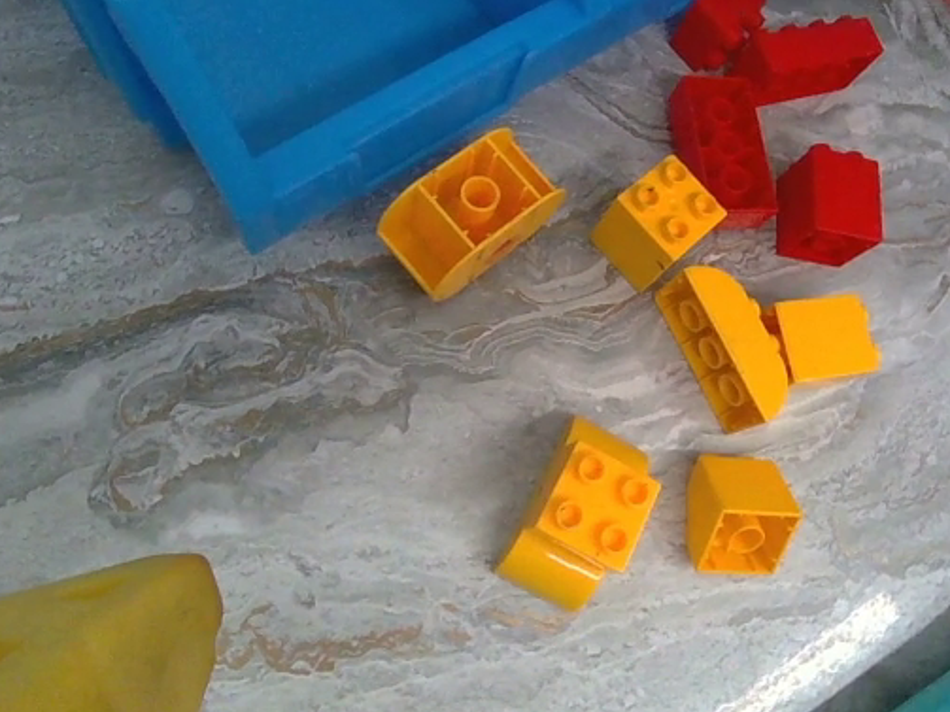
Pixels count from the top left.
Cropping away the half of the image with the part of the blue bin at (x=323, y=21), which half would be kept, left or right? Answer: right
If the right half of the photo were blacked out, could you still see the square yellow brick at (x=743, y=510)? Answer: no
